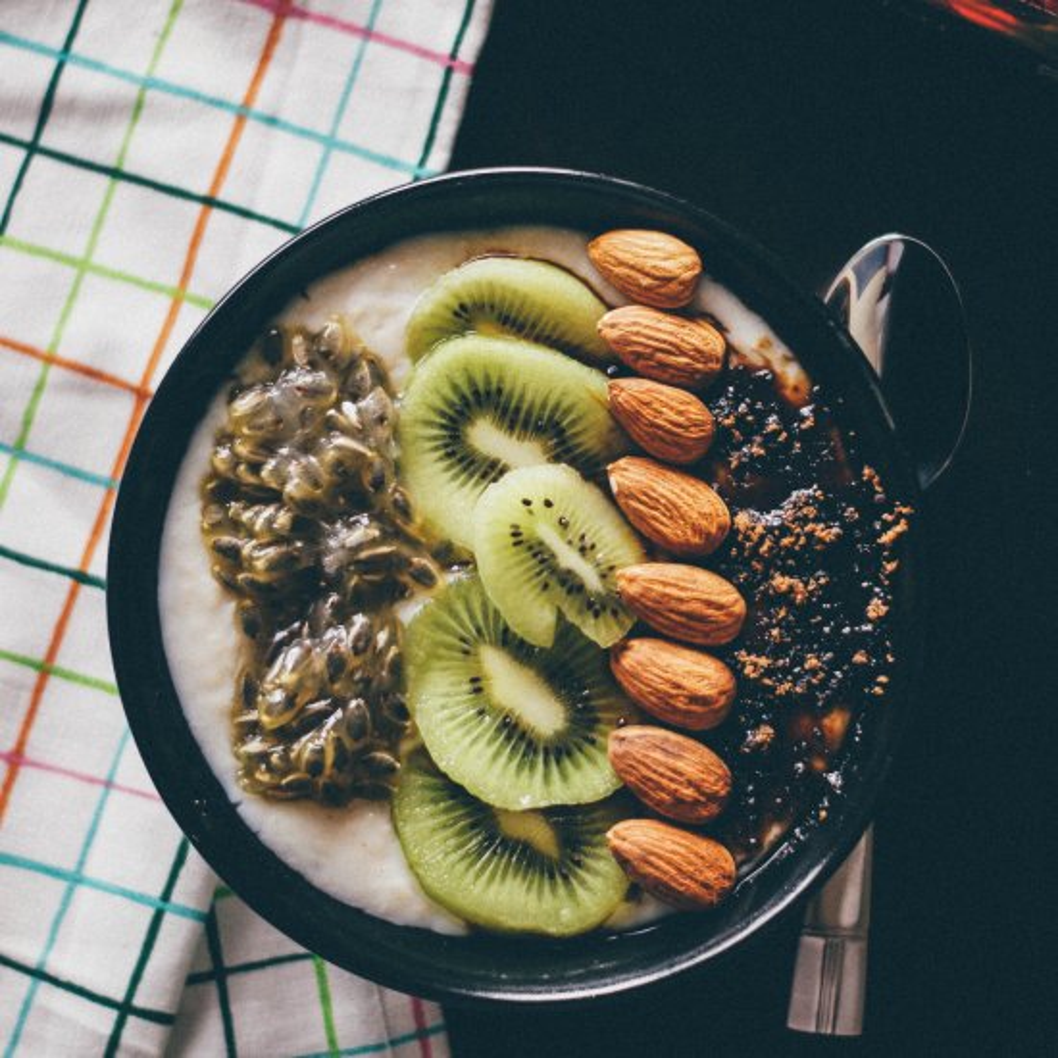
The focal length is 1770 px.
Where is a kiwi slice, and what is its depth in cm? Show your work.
Position in the image: (506, 856)
Edges: (393, 812), (622, 899)
Size in the image = √((622 − 393)² + (899 − 812)²) = 245 px
Actual size ≈ 4.6 cm
Distance = focal length × actual size / size in the image = 1770 × 4.6 / 245 = 33.2 cm
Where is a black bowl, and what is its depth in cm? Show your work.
Position in the image: (201, 781)
Edges: (472, 995), (495, 170)
Size in the image = √((495 − 472)² + (995 − 170)²) = 825 px
Actual size ≈ 15.3 cm
Distance = focal length × actual size / size in the image = 1770 × 15.3 / 825 = 32.8 cm
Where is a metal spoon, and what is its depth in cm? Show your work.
Position in the image: (932, 431)
Edges: (828, 1032), (920, 241)
Size in the image = √((920 − 828)² + (1032 − 241)²) = 796 px
Actual size ≈ 16.1 cm
Distance = focal length × actual size / size in the image = 1770 × 16.1 / 796 = 35.8 cm
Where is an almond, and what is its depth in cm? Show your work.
Position in the image: (683, 601)
Edges: (618, 578), (741, 622)
Size in the image = √((741 − 618)² + (622 − 578)²) = 131 px
Actual size ≈ 2.4 cm
Distance = focal length × actual size / size in the image = 1770 × 2.4 / 131 = 32.4 cm
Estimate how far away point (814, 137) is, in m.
0.364
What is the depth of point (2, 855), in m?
0.352
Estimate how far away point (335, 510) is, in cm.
32.5
